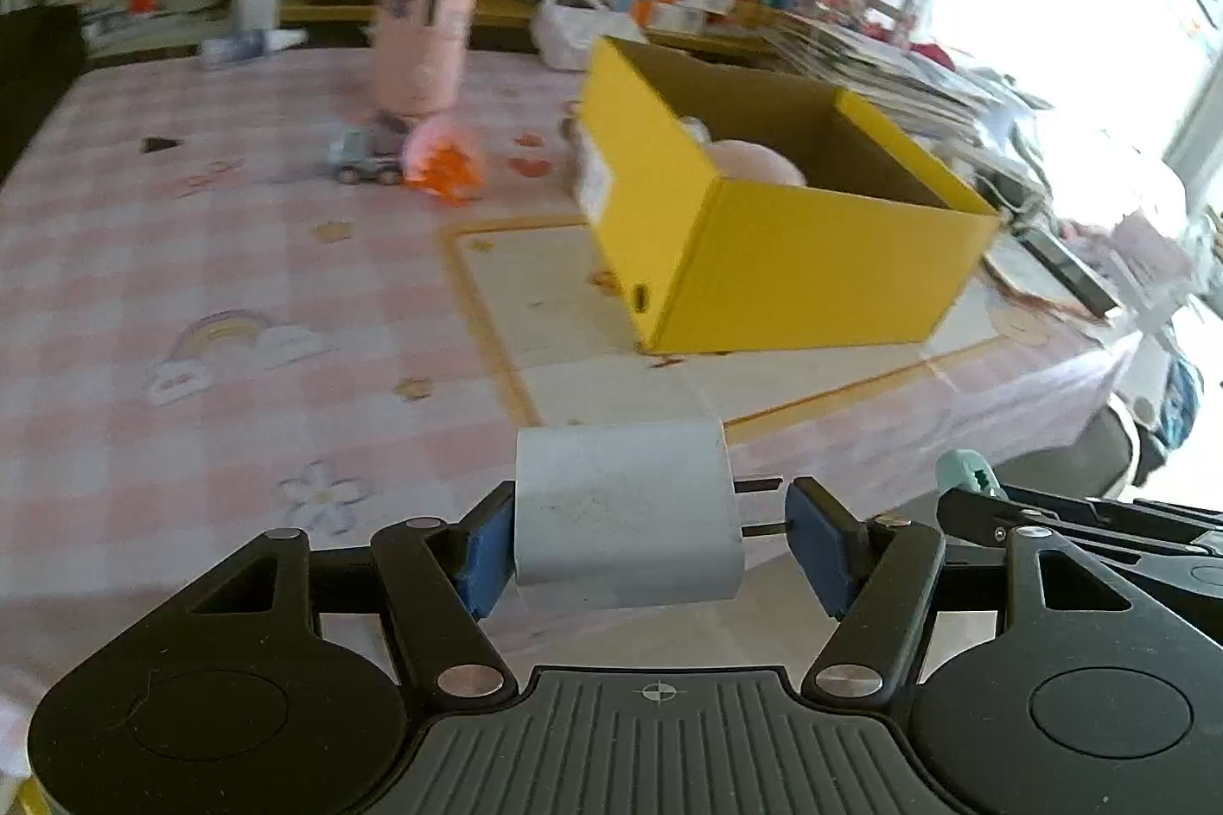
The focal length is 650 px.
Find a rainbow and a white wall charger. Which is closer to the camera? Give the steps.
Rainbow: pixel (226, 330), depth ≈ 28.4 cm
White wall charger: pixel (626, 514), depth ≈ 12.3 cm
Compare the depths: 12.3 < 28.4
Closer: white wall charger
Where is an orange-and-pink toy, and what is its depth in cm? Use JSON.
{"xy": [444, 160], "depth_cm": 39.4}
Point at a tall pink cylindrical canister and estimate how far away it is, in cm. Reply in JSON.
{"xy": [427, 17], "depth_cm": 45.1}
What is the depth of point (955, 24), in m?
1.392
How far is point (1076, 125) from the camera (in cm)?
161.4
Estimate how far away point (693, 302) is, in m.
0.352
